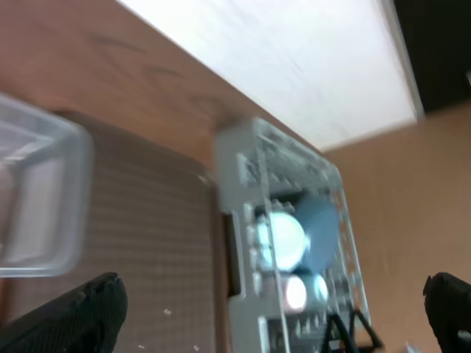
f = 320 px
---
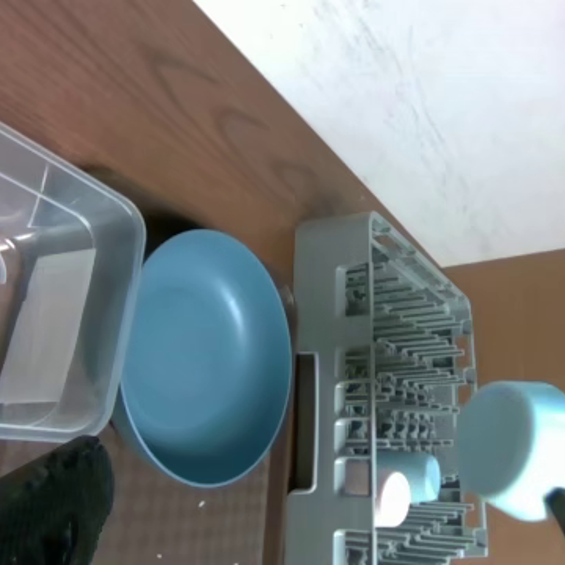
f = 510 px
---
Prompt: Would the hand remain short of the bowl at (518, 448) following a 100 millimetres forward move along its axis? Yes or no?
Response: yes

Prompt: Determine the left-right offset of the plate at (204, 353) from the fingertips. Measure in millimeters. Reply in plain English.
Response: Lining my fingers up with the plate at (204, 353) takes a sideways move of 130 millimetres to the left.

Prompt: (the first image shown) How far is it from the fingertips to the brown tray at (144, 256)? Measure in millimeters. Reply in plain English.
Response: From the end effector fingertips to the brown tray at (144, 256) it is 377 millimetres.

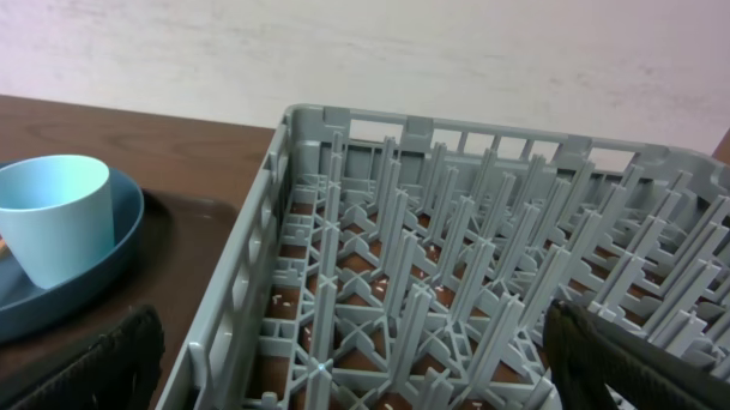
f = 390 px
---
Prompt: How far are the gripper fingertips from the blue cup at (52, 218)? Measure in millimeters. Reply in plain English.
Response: Measured from the fingertips, the blue cup at (52, 218) is 240 millimetres away.

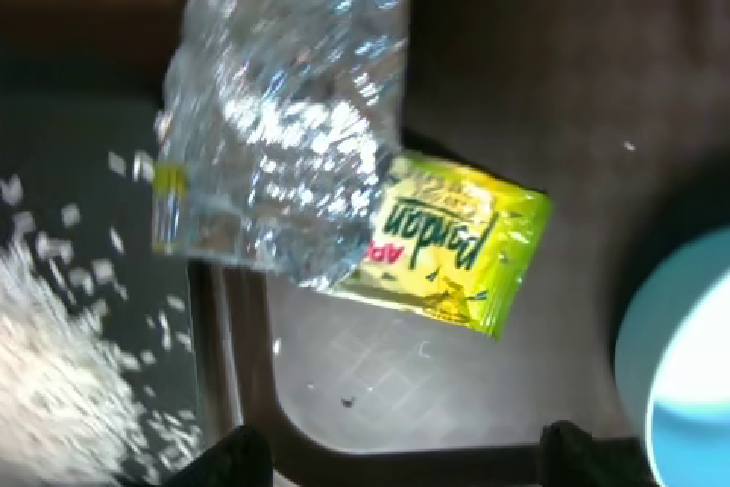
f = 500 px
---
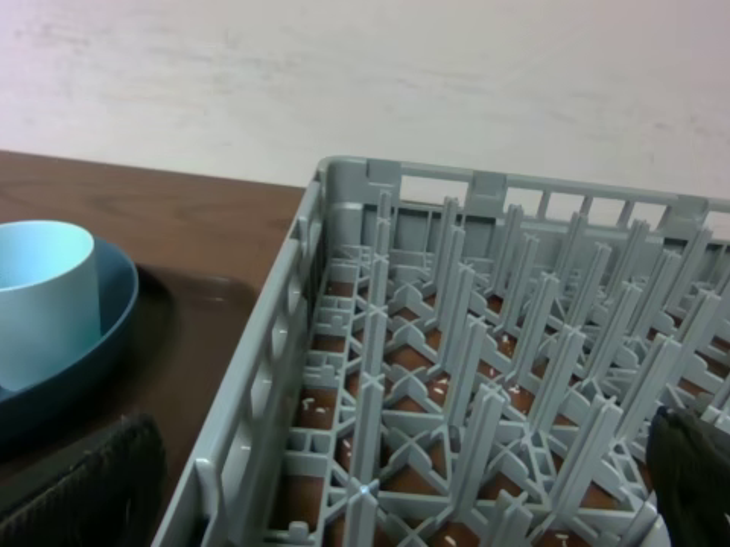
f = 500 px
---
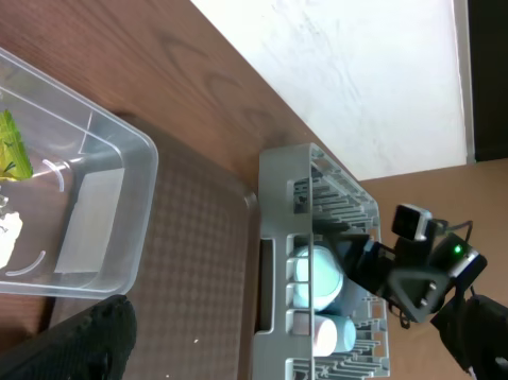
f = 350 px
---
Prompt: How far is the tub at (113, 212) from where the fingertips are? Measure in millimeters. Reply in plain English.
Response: The gap from the gripper tips to the tub at (113, 212) is around 246 millimetres.

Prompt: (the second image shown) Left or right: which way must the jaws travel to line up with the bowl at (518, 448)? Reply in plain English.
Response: Horizontally, the bowl at (518, 448) is offset from the gripper to the right.

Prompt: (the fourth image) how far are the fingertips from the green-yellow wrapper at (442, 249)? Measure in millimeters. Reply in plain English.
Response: Distance from the fingertips to the green-yellow wrapper at (442, 249): 95 millimetres.

